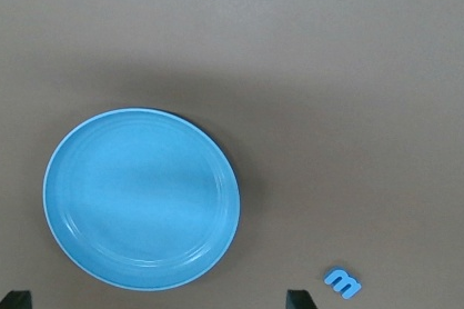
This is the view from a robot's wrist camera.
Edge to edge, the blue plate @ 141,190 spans 20 centimeters.
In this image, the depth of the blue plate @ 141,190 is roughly 44 centimeters.
